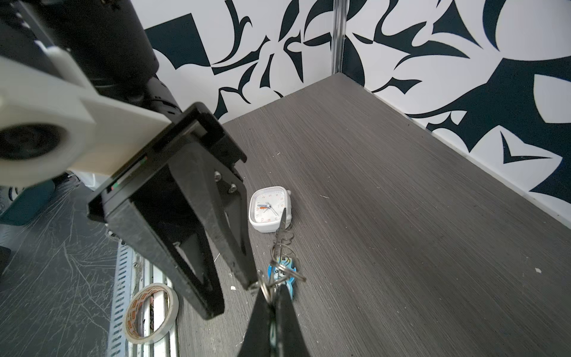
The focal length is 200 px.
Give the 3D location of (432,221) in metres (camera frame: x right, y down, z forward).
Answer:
(0.319, 0.077, 0.395)

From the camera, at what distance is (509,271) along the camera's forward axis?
32.9 centimetres

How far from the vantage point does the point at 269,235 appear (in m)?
0.440

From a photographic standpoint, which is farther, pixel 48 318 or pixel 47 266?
pixel 47 266

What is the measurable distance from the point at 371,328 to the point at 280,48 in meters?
0.777

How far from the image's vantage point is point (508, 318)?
0.296 m

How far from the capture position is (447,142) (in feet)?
1.731

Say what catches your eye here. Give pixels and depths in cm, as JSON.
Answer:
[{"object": "tape roll", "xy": [134, 310], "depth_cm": 38.2}, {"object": "white clock", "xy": [268, 208], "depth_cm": 44.2}]

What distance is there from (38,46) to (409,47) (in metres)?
0.704

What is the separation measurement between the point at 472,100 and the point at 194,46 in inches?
28.85

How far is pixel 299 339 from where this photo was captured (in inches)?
2.48

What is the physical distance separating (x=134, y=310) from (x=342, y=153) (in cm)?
56.8

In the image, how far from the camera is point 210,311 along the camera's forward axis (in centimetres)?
10.4

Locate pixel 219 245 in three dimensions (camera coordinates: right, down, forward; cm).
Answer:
(-2.8, 3.2, 10.4)

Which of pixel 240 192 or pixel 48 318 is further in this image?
pixel 48 318

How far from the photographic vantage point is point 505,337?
28.6cm

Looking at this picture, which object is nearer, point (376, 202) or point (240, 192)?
point (240, 192)

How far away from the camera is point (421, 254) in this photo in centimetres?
36.5
